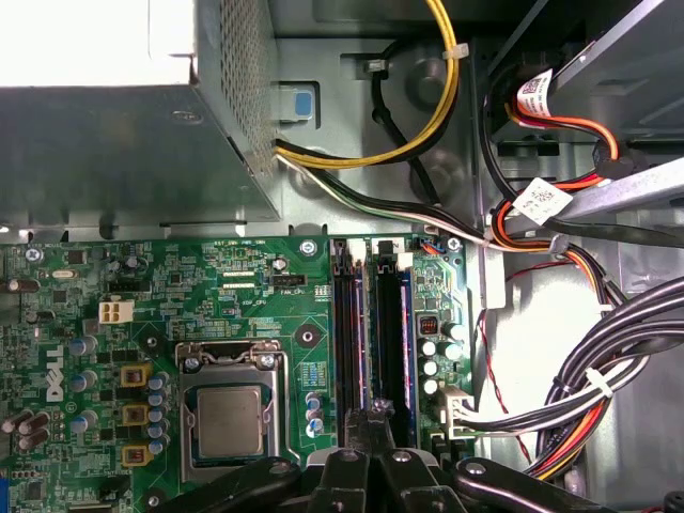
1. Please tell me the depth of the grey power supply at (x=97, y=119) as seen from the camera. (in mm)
Around 81 millimeters.
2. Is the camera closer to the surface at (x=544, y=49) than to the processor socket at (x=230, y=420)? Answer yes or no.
Yes.
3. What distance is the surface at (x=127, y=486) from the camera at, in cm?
I'd estimate 19.8 centimeters.
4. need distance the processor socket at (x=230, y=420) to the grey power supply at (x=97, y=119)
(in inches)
About 6.1 inches apart.
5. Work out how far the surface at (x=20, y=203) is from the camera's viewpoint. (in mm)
I'd estimate 156 millimeters.
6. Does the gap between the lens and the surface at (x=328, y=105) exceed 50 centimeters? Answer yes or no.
No.
